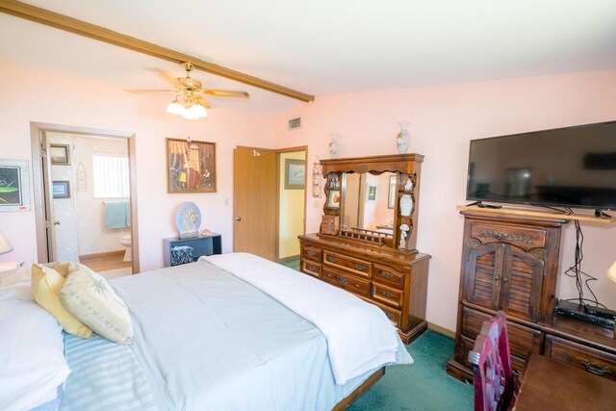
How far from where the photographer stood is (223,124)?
4.24 m

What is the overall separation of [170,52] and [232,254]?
192 centimetres

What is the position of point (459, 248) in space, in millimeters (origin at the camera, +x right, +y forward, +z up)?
(1447, 2723, -413)

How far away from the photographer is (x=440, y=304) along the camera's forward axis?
2.89 metres

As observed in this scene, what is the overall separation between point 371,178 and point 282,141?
1.94 m

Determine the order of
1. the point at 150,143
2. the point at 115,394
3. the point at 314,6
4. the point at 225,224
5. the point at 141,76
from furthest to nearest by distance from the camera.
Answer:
the point at 225,224, the point at 150,143, the point at 141,76, the point at 314,6, the point at 115,394

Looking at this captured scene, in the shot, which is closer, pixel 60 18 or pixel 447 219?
pixel 60 18

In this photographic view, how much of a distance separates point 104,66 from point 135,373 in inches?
115

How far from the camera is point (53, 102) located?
2982 millimetres

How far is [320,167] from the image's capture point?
3943 millimetres

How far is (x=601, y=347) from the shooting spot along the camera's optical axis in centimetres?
164

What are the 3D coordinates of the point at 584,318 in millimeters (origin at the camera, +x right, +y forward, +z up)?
(1779, 1834, -724)

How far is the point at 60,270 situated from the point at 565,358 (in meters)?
3.11

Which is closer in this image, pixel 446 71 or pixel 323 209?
pixel 446 71

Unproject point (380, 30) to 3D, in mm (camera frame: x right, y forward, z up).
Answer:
(485, 1905, 1170)

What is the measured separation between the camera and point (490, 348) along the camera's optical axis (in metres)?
1.01

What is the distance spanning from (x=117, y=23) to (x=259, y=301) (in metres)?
2.21

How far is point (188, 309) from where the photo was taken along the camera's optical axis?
1.75m

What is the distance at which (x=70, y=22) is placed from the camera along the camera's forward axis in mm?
2010

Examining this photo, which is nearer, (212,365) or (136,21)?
(212,365)

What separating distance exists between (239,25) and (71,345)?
2.13m

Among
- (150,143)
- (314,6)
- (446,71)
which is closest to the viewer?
(314,6)

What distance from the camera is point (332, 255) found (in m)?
3.29
